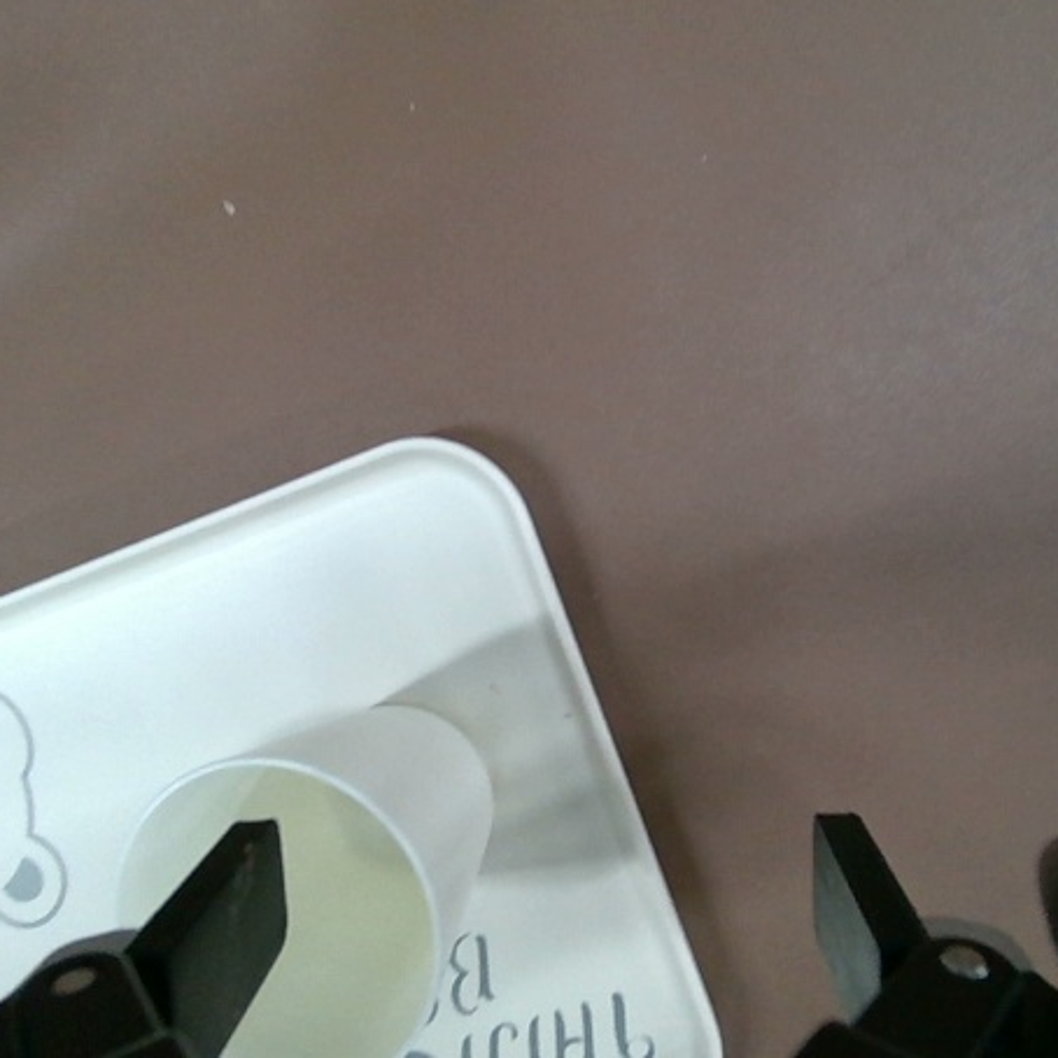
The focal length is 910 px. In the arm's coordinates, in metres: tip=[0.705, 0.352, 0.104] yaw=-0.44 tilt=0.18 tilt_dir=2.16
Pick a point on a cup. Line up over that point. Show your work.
Cup: pixel (376, 795)
Spot straight below the gripper: (621, 695)
Error right in the image ≈ -0.043 m
Error up in the image ≈ -0.004 m
Image right, in the arm's axes = (cos(yaw), sin(yaw)) = (cos(-0.44), sin(-0.44)) = (0.905, -0.426)
Image up, in the arm's axes = (-sin(yaw), cos(yaw)) = (0.426, 0.905)
Move = error right · image right + error up · image up = -0.043 · (0.905, -0.426) + (-0.004) · (0.426, 0.905) = (-0.041, 0.015) m
Target = tip + move = (0.705, 0.352) + (-0.041, 0.015) = (0.664, 0.367) m
Distance to move = √((-0.041)² + 0.015²) = 0.044 m
Already lined up (within 0.02 m)? 0.044 ≥ 0.02, so no
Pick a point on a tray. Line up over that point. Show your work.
Tray: pixel (24, 721)
Spot straight below the gripper: (621, 695)
Error right in the image ≈ -0.195 m
Error up in the image ≈ -0.012 m
Image right, in the arm's axes = (cos(yaw), sin(yaw)) = (cos(-0.44), sin(-0.44)) = (0.905, -0.426)
Image up, in the arm's axes = (-sin(yaw), cos(yaw)) = (0.426, 0.905)
Move = error right · image right + error up · image up = -0.195 · (0.905, -0.426) + (-0.012) · (0.426, 0.905) = (-0.182, 0.072) m
Target = tip + move = (0.705, 0.352) + (-0.182, 0.072) = (0.523, 0.424) m
Distance to move = √((-0.182)² + 0.072²) = 0.196 m
Already lined up (within 0.02 m)? 0.196 ≥ 0.02, so no
